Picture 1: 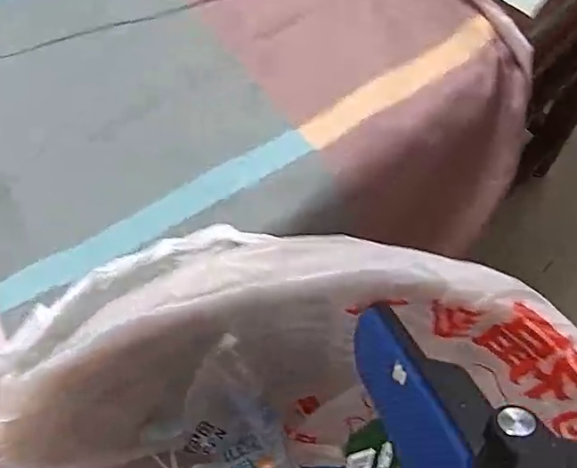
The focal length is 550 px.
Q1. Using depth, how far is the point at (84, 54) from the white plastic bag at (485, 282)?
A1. The actual distance between the point at (84, 54) and the white plastic bag at (485, 282) is close to 22.9cm.

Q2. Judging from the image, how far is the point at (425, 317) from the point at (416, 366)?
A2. A straight line from the point at (425, 317) to the point at (416, 366) would be 12.2cm long.

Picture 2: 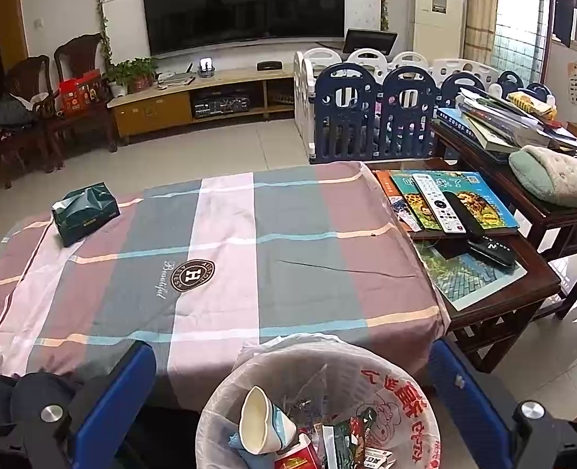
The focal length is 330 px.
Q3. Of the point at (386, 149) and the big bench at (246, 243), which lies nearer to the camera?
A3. Checking the point at (386, 149) against the big bench at (246, 243), the one with less depth is the big bench at (246, 243).

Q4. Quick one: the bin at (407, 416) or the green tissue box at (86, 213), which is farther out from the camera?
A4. Of the green tissue box at (86, 213) and the bin at (407, 416), the one farther from the camera is the green tissue box.

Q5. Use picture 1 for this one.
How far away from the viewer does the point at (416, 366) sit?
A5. The point at (416, 366) lies at roughly 9.9cm from the camera.

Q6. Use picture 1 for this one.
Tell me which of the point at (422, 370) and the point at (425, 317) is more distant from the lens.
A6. Of the point at (422, 370) and the point at (425, 317), the camera is farther from the point at (425, 317).

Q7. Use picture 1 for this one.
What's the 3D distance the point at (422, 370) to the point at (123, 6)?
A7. The Euclidean distance from the point at (422, 370) to the point at (123, 6) measures 26.9cm.

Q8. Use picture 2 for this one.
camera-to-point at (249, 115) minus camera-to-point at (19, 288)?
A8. Along the optical axis, the point at (249, 115) lies beyond the point at (19, 288) by 208.5cm.

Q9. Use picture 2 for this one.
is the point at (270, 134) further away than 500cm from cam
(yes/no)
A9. no

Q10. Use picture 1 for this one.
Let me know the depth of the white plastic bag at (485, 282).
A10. Seen from the camera, the white plastic bag at (485, 282) lies at a depth of 19.4cm.

